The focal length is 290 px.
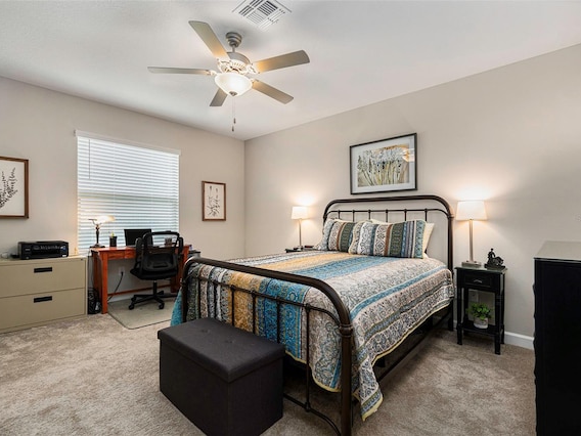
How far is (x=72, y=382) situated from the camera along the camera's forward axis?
2.07 m

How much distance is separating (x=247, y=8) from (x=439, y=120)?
242 centimetres

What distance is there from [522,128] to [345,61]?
1836 mm

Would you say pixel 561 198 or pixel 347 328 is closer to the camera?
pixel 347 328

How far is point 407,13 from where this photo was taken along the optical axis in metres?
2.19

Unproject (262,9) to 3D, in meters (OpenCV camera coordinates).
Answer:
(-0.21, -1.51, 2.10)

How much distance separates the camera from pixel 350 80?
3237mm

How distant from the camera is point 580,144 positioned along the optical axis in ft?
8.50

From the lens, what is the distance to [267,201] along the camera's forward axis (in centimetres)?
534

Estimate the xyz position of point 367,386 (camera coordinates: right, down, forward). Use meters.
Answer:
(0.38, 0.83, 1.44)

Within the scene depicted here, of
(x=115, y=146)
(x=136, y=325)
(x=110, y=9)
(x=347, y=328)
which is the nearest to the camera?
(x=347, y=328)

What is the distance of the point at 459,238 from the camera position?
3.23 meters

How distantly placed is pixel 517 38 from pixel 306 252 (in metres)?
2.79

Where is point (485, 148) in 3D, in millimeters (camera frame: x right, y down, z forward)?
(2030, -722, 3064)

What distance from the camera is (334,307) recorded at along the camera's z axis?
4.83 ft

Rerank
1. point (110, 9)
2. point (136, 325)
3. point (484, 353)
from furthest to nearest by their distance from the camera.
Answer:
point (136, 325) → point (484, 353) → point (110, 9)

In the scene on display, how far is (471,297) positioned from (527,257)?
2.17ft

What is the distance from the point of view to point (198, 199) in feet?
16.5

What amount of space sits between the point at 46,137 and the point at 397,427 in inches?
181

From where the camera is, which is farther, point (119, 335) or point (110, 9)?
point (119, 335)

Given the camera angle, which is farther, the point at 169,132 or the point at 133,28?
the point at 169,132

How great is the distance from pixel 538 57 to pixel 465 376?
294 cm

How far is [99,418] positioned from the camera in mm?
1700
